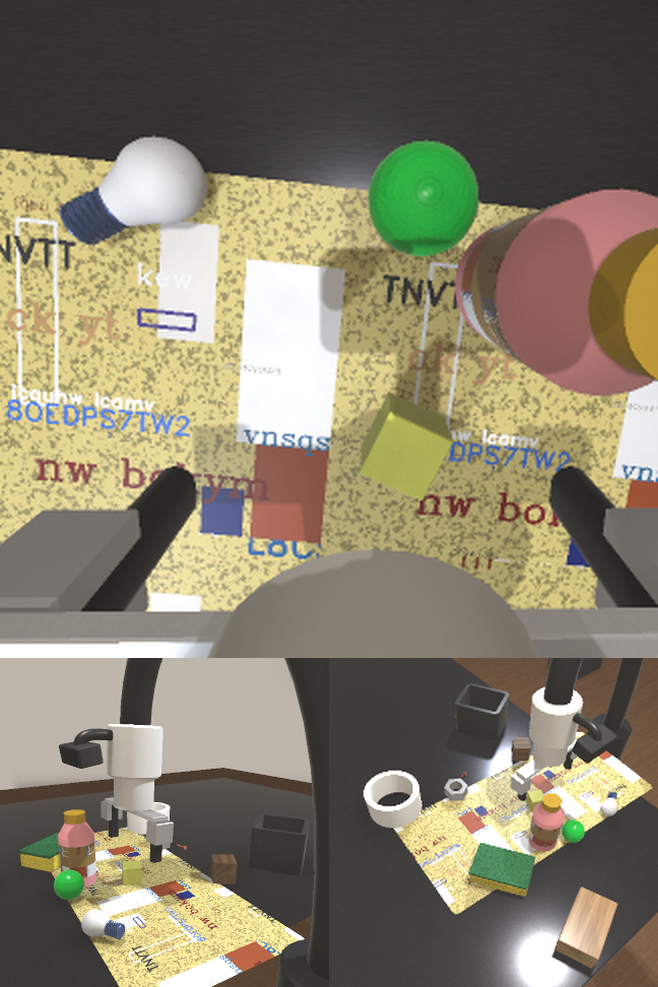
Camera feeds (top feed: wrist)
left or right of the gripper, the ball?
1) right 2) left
1)
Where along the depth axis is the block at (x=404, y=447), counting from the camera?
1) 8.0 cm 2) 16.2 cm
2)
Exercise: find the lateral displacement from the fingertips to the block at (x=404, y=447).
Right 1.1 cm
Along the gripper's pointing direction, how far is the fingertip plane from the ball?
2.4 cm
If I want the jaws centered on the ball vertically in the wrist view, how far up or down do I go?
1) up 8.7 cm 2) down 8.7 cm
1)
